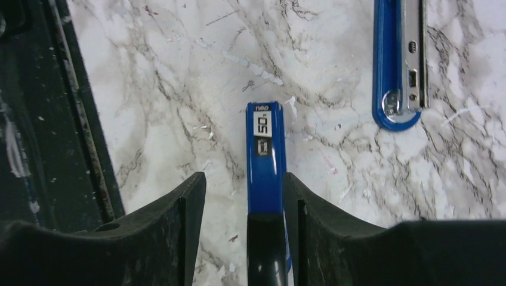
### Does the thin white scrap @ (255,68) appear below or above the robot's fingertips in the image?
above

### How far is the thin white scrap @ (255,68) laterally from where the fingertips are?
right: 6 mm

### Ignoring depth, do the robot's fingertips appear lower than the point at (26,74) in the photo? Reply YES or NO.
YES

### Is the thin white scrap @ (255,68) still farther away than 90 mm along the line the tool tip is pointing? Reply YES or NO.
YES

